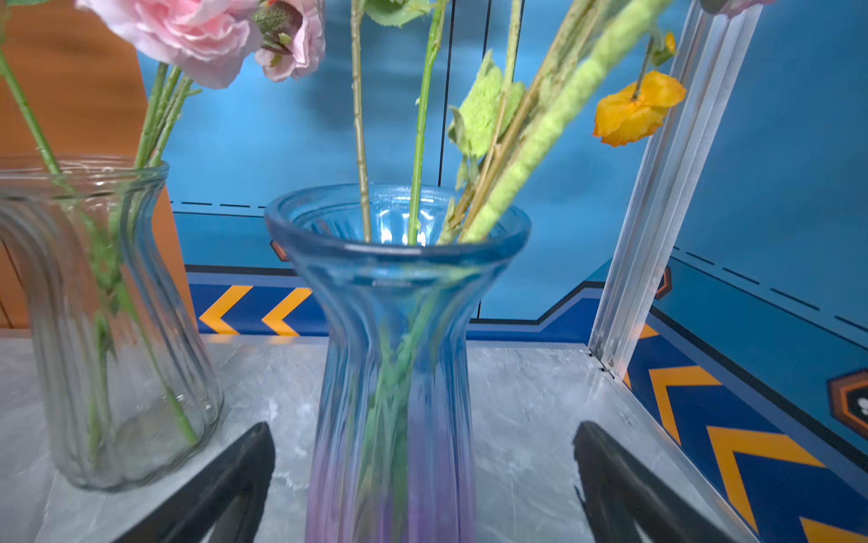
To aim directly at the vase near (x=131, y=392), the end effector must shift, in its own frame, down.
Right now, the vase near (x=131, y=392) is 0.250m from the gripper tips.
